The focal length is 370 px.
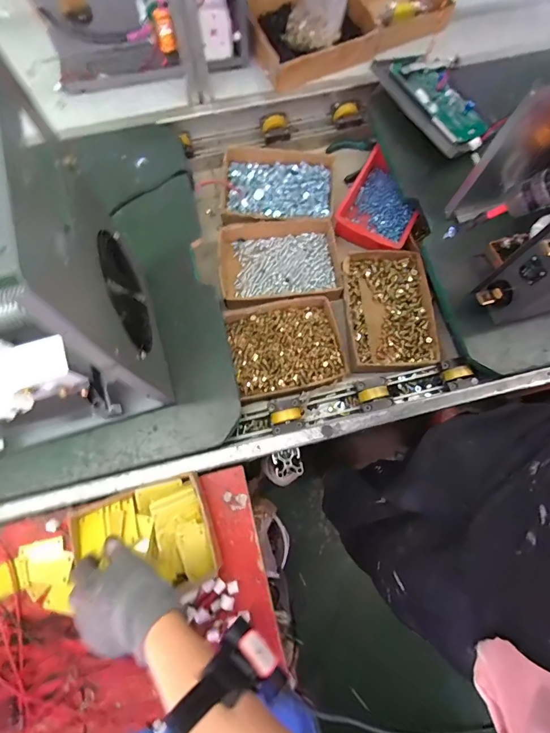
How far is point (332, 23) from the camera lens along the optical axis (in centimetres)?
69.3

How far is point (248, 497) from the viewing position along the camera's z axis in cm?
54.9

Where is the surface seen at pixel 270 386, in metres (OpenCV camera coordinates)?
(-0.007, 0.033, 0.623)

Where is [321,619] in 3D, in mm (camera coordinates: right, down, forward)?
(150, 813, 1197)

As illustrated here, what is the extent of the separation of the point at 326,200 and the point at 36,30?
0.72 m

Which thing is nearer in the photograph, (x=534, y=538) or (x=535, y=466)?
(x=534, y=538)

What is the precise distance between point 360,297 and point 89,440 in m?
0.51

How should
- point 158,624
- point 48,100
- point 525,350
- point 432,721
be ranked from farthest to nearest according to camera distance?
1. point 432,721
2. point 48,100
3. point 525,350
4. point 158,624

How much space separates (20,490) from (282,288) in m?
0.52

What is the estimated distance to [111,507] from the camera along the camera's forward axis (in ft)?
1.68

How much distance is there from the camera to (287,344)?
2.141ft

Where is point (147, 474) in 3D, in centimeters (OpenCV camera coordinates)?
(-18.5, 15.8, 54.3)

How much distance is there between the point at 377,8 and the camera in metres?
0.91

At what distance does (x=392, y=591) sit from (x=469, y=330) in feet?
1.34

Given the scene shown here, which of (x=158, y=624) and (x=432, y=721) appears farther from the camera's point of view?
(x=432, y=721)

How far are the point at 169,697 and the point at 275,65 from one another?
912 mm

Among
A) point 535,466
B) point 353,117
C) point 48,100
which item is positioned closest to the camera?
point 535,466

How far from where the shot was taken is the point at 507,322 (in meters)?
0.61

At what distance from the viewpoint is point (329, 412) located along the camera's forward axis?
634 mm

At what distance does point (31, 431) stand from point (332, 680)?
1185 millimetres

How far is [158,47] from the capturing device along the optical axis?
69.9cm

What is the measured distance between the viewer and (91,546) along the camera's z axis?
486 millimetres

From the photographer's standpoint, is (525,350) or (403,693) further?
(403,693)
